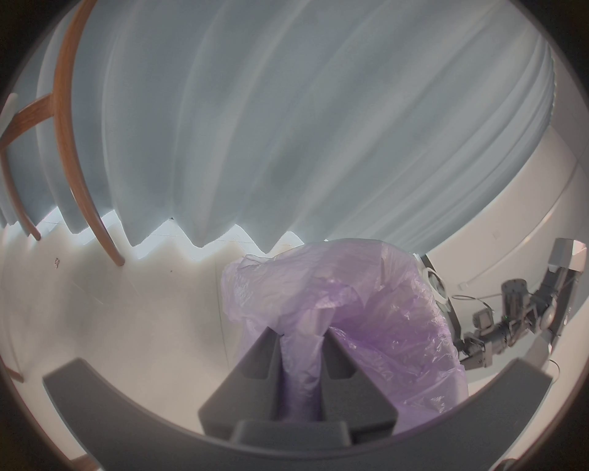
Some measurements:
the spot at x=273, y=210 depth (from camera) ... 0.431m
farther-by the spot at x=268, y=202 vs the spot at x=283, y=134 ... 0.132m
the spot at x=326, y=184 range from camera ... 0.375m
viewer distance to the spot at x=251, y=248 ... 0.534m
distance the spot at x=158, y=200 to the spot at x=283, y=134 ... 0.321m
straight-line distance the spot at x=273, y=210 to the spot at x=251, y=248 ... 0.176m
